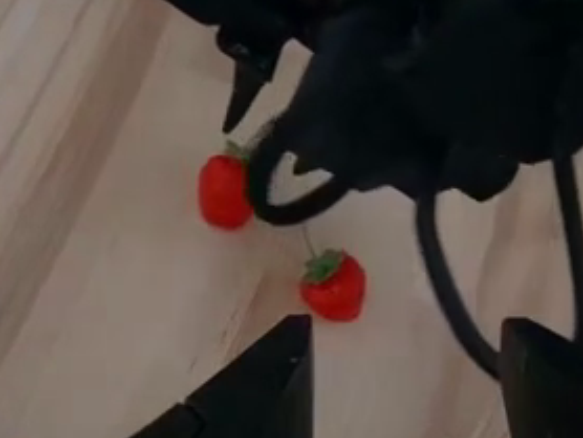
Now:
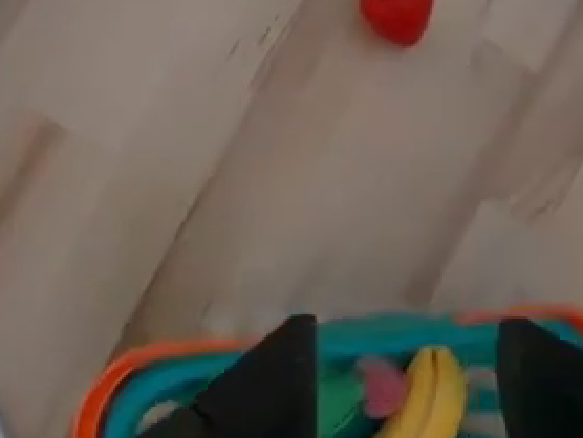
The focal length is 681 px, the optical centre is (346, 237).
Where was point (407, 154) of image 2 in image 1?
[369, 415]
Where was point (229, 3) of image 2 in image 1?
[187, 315]
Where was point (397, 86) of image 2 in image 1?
[348, 356]
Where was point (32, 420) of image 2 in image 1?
out of view
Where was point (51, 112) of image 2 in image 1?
out of view
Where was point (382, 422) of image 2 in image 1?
out of view
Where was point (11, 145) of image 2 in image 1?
out of view
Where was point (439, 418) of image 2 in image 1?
out of view
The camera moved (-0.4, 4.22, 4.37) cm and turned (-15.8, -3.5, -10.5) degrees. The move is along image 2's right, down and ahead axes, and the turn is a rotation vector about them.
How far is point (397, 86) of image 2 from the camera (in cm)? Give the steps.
Same point in image 1: (348, 356)
Lens distortion: small
With the camera's turn undone = (348, 356) rotated by (15.8, 3.5, 10.5) degrees = (385, 170)
Shift in y = 170 - 86 = 84 px
Pixels from centre = 170 - 237 = -67 px
Depth = (focal length · move down - pixels from centre · move ahead) / shift = (681 · 4.22 - (-67) · 4.37) / 84 = (2873.82 - (-292.79)) / 84 = 3166.61 / 84 = 37.7 cm
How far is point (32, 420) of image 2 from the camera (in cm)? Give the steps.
Same point in image 1: out of view, so can't triangulate
Depth by eye ≈ 33.2 cm
